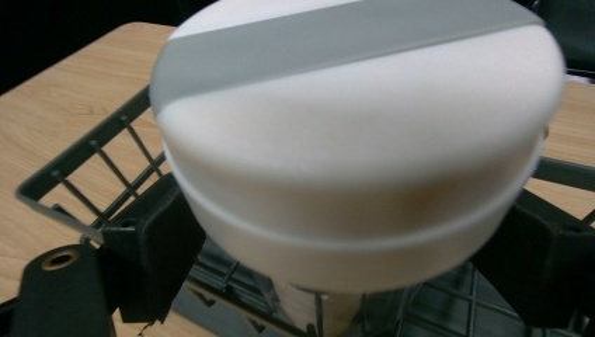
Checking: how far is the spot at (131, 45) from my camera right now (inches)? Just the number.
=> 17.2
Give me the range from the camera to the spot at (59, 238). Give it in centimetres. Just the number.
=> 22.8
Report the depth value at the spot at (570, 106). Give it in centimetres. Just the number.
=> 27.7
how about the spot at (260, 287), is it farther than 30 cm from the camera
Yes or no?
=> no
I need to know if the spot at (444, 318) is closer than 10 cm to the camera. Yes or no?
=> no
